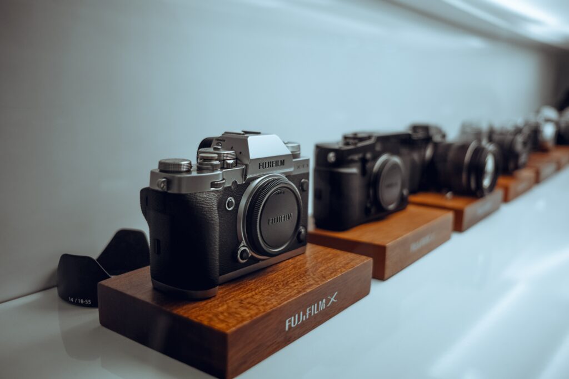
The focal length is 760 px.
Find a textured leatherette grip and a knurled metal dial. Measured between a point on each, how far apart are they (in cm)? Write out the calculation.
Textured leatherette grip: pixel (183, 237), depth ≈ 49.9 cm
Knurled metal dial: pixel (219, 152), depth ≈ 52.4 cm
Gap in the image plane ≈ 6.1 cm
Depth gap = 52.4 − 49.9 = 2.5 cm
Total distance = √(gap in the image plane² + depth gap²) = √(6.1² + 2.5²) = 6.6 cm
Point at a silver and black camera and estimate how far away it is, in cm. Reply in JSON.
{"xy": [226, 212], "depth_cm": 53.2}
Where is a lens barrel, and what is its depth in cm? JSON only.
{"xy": [468, 167], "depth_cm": 86.8}
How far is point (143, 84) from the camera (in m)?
0.629
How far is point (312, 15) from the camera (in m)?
0.804
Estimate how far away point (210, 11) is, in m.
0.675
